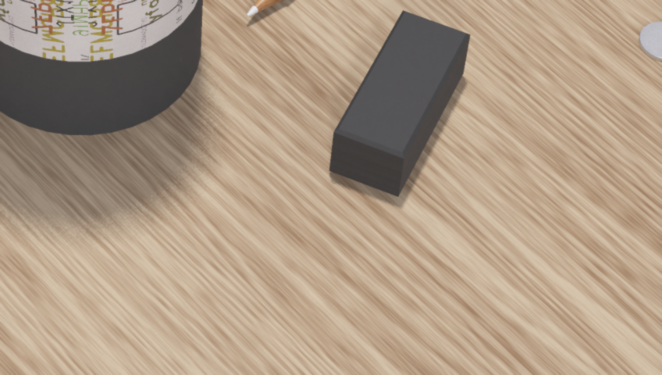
**Width across the block seen at (399, 103), please.
[1] 5.6 centimeters
[2] 3.2 centimeters
[3] 1.8 centimeters**
[2]

**Camera distance of the block seen at (399, 103)?
[1] 636.7 centimeters
[2] 157.2 centimeters
[3] 78.1 centimeters
[4] 316.4 centimeters**
[3]

